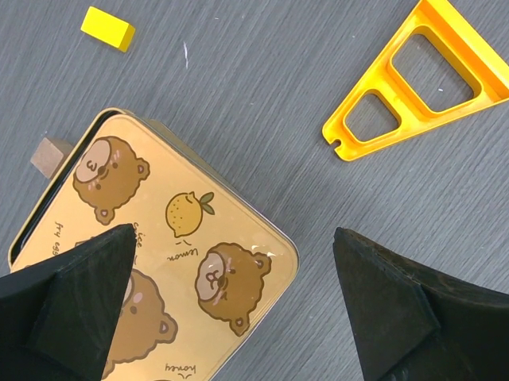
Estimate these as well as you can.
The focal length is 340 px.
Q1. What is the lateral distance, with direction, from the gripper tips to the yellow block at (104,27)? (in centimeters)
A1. left: 13

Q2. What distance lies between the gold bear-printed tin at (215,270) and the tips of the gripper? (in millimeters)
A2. 104

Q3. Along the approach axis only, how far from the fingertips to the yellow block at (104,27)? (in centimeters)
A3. 25

